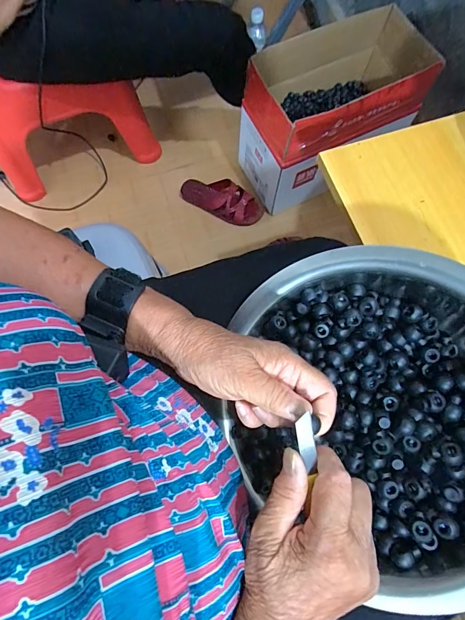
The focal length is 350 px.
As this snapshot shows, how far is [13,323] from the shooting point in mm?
181

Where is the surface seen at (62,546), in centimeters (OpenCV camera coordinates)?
(-7.0, 9.7, 14.3)

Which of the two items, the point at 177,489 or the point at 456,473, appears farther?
the point at 456,473

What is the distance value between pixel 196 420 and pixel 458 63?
1107mm

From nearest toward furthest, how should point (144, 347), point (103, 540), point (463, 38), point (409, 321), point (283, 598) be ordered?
point (103, 540), point (283, 598), point (144, 347), point (409, 321), point (463, 38)

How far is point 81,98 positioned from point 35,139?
0.287 metres

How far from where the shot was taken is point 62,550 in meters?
0.143

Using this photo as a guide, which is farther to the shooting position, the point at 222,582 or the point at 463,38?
the point at 463,38

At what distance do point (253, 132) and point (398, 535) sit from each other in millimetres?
854

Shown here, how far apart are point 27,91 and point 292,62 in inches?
23.01

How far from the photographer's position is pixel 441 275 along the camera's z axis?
11.51 inches

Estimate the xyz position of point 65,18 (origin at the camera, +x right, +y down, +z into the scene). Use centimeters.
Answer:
(-31.4, -54.6, 66.5)

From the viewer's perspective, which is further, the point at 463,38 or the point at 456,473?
the point at 463,38

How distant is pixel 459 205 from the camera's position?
0.423m

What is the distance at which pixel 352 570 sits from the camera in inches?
8.23

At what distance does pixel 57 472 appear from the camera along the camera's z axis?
155 millimetres

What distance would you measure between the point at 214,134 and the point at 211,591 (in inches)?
45.99

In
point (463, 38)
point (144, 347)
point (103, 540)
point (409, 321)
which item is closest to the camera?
point (103, 540)

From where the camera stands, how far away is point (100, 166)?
40.03 inches

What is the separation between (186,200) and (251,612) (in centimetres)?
91.1

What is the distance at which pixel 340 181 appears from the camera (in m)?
0.426

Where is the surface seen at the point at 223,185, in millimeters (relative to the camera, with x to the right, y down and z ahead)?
(-25, -336, 964)

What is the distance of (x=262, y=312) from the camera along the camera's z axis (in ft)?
1.206
